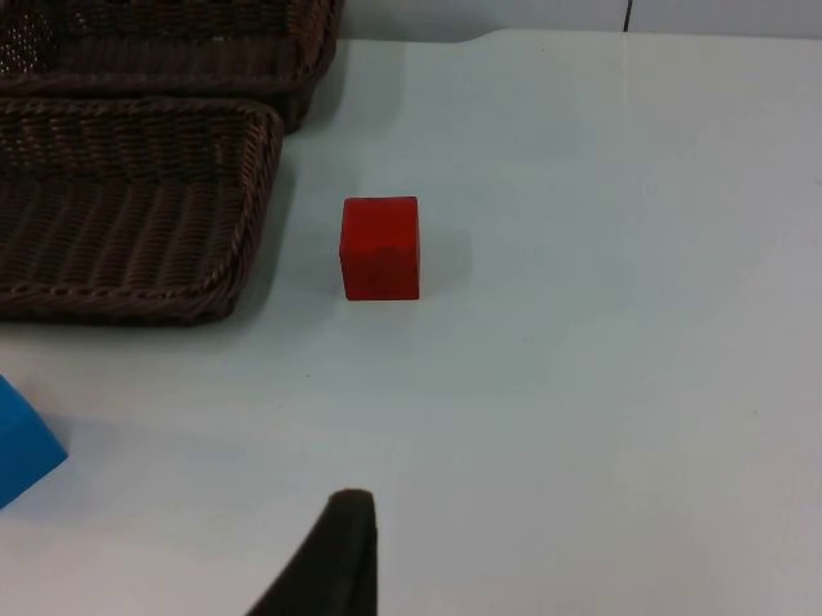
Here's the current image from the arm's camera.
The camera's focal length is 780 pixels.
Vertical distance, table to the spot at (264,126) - 0.07 m
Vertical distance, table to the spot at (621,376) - 0.00 m
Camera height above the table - 0.39 m
